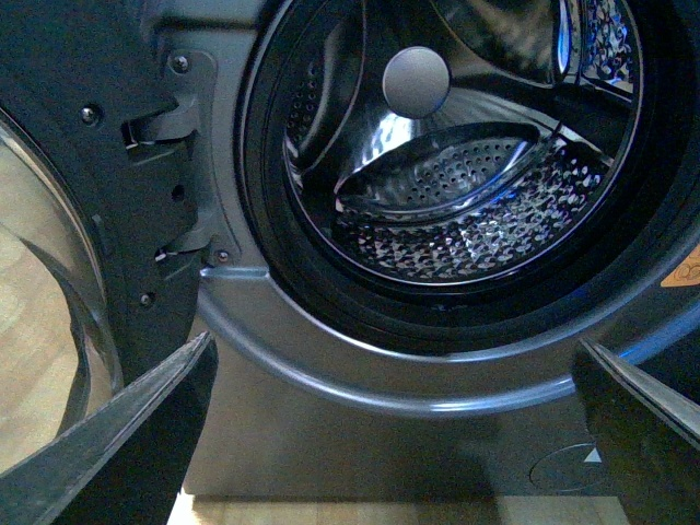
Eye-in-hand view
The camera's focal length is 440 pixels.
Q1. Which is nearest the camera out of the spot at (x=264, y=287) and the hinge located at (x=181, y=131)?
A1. The hinge located at (x=181, y=131)

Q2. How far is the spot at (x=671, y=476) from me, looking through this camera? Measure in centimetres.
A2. 7.2 cm

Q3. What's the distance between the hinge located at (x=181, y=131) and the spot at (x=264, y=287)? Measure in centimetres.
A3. 15.3 cm

